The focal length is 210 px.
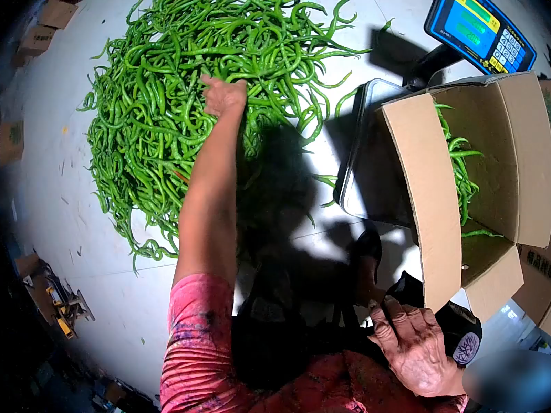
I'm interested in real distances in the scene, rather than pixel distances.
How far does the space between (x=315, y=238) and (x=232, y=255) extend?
402mm

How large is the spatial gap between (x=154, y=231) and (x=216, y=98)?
1.744 ft

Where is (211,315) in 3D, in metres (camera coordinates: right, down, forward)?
(-0.065, 0.108, 0.186)

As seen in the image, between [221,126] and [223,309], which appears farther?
[221,126]

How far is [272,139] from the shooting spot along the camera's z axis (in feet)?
1.717

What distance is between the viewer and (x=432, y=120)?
0.624 feet

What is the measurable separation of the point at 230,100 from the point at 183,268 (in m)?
0.303

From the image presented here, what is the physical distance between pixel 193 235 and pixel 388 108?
0.252 metres

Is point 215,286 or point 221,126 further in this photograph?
point 221,126

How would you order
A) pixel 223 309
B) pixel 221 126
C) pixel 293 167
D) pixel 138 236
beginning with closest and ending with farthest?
pixel 223 309 < pixel 221 126 < pixel 293 167 < pixel 138 236

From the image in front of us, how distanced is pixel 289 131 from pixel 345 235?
1.102 feet

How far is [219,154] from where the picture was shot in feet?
0.916

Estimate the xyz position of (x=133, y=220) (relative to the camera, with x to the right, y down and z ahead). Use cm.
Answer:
(-53.6, 4.9, 66.5)

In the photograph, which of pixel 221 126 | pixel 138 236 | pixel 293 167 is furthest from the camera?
pixel 138 236

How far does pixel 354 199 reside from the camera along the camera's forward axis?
473mm

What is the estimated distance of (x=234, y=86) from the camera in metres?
0.365

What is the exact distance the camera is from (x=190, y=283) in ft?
0.657

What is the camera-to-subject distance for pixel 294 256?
2.055 ft

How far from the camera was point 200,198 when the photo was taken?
0.244m

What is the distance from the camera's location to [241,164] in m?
0.546

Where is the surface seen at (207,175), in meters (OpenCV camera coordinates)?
(-0.087, -0.039, 0.260)

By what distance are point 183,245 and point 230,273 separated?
0.212ft

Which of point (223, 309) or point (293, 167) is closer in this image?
point (223, 309)
